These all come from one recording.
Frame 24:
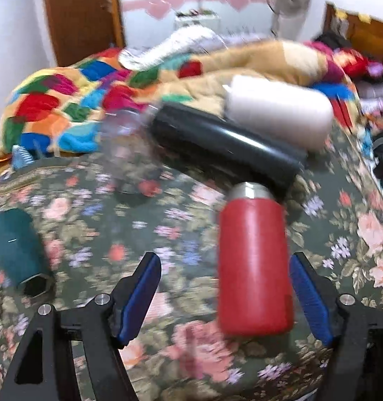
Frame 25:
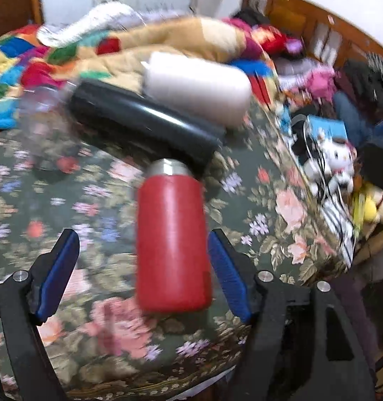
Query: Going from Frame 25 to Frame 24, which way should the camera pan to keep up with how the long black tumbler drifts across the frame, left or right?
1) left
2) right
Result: 2)
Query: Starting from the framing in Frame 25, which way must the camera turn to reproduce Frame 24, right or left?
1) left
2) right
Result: 1)
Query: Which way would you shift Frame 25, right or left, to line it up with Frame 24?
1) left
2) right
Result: 2)
